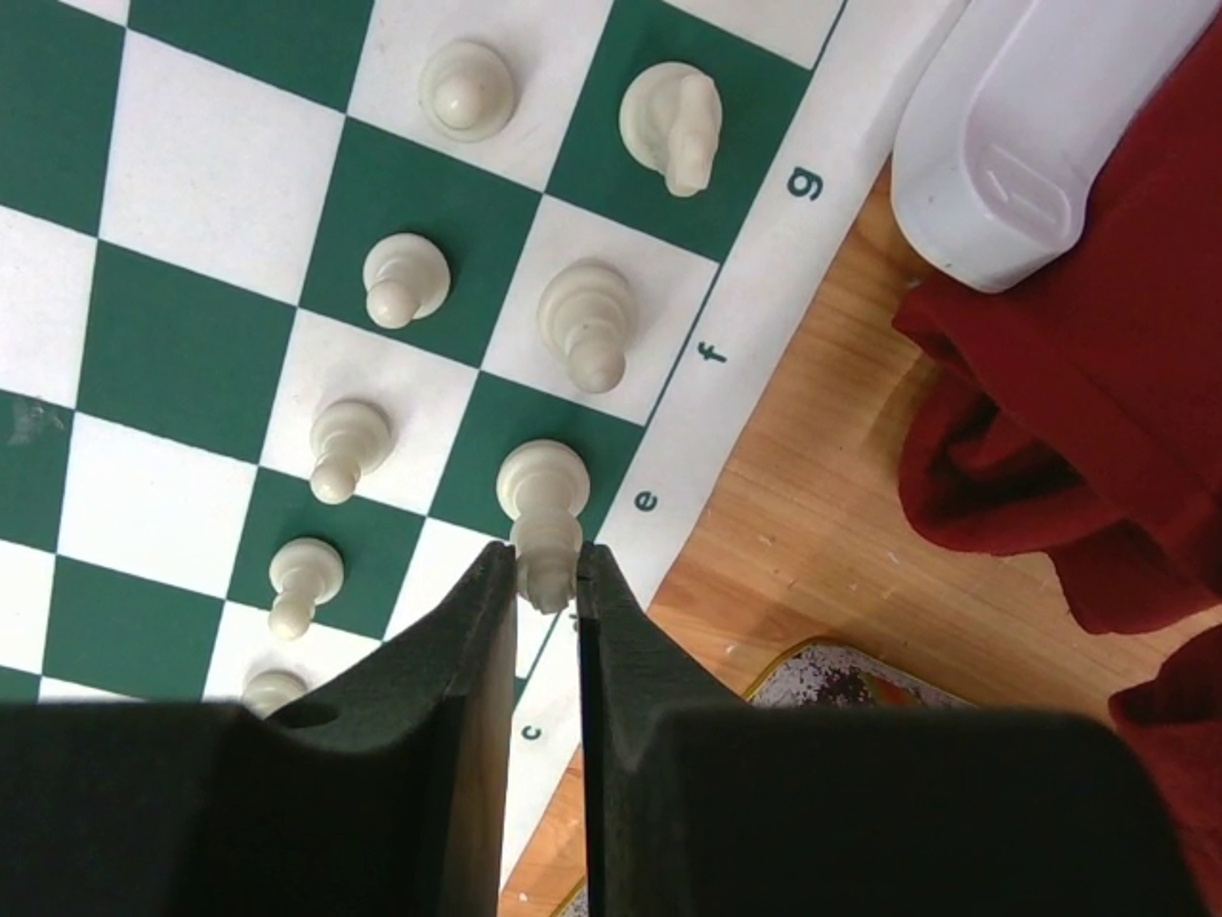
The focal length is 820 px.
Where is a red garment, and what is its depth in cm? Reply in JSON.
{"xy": [1194, 381], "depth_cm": 11.9}
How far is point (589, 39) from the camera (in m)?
0.140
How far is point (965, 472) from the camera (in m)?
0.165
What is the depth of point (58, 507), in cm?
17.4
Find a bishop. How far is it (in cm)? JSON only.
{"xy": [589, 316], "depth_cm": 15.3}
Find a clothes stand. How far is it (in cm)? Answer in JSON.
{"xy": [1020, 134], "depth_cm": 13.3}
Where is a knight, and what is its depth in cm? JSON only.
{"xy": [673, 123], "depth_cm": 13.0}
